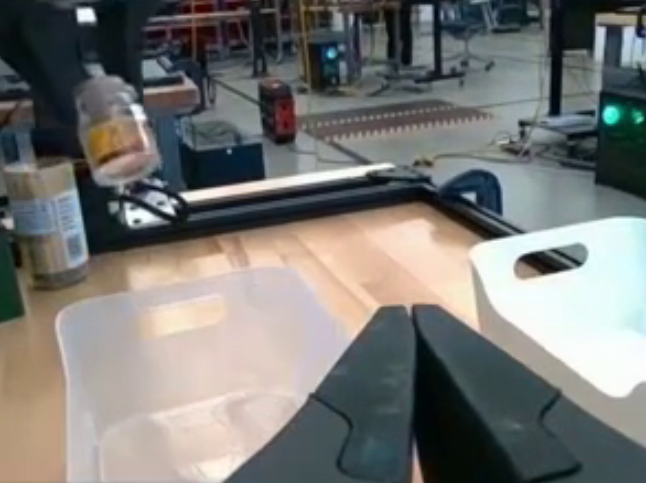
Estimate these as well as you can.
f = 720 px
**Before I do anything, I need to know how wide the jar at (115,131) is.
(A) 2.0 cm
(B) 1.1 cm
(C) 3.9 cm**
C

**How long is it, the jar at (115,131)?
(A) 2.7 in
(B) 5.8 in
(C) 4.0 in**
A

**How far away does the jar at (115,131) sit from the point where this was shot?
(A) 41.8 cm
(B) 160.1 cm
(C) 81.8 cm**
A

